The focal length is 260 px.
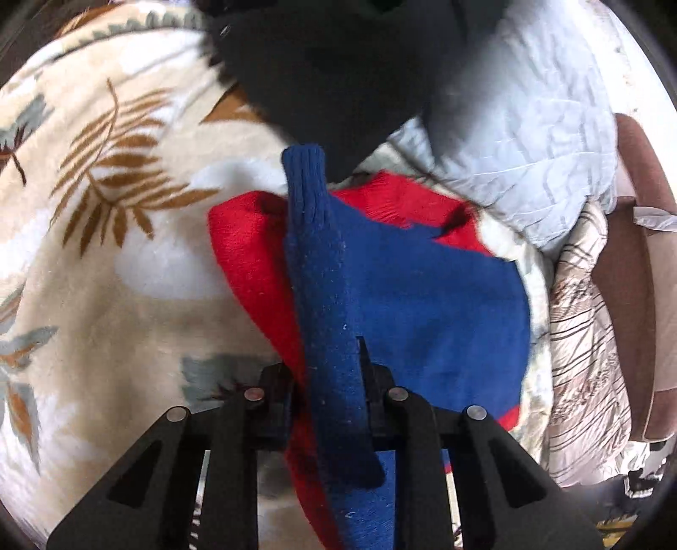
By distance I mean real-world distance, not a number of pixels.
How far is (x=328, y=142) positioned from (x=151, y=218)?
0.145 meters

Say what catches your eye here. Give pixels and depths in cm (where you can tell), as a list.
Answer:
- striped satin cloth [588,339]
- small red-and-blue knit garment [423,305]: 18.9 cm
- grey quilted cushion [529,140]: 20.2 cm

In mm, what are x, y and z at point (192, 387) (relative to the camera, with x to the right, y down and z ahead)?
(-82, 68, 134)

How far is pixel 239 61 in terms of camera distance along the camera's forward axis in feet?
0.516

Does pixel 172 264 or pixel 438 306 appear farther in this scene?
pixel 438 306

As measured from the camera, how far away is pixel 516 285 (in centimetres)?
27.9

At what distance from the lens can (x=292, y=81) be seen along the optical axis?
0.534 feet

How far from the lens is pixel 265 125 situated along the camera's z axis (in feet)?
0.649

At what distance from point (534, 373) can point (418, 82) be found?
469mm

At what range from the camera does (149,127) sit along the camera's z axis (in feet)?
0.461

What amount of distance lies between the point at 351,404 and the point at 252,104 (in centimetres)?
24.5

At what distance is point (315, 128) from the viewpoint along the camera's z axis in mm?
185

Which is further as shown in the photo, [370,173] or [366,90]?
[370,173]

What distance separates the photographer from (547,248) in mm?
405

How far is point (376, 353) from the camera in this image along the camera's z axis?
160mm

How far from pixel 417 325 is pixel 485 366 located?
0.340 ft

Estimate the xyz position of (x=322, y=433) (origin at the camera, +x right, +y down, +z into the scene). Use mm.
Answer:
(-2, 48, 69)

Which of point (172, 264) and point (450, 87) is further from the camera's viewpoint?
point (450, 87)
